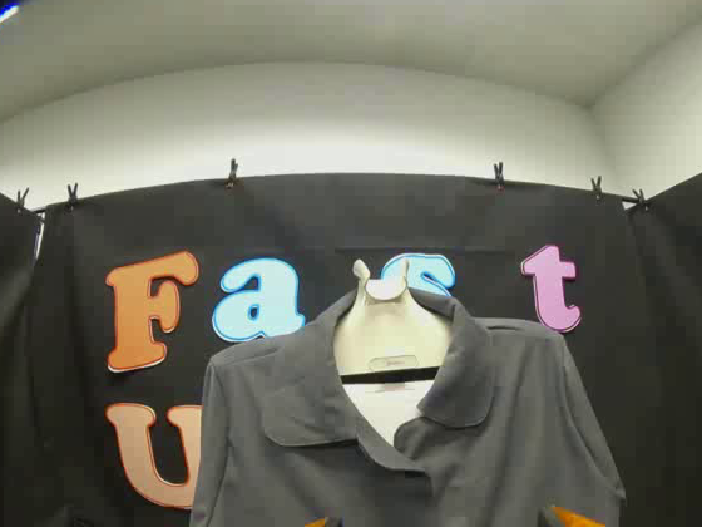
* **extra depth of the spot at pixel (700, 308) over the white mannequin torso @ (386, 343):** 0.492 m
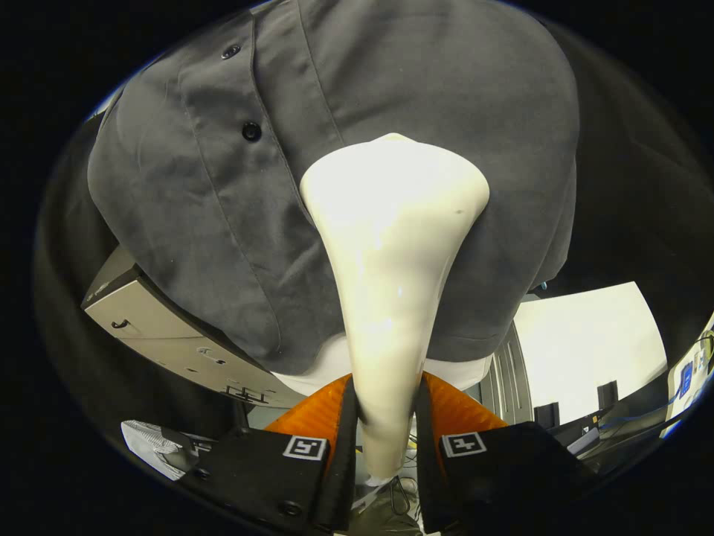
* **extra depth of the spot at pixel (286, 268) over the spot at pixel (300, 412):** 0.111 m
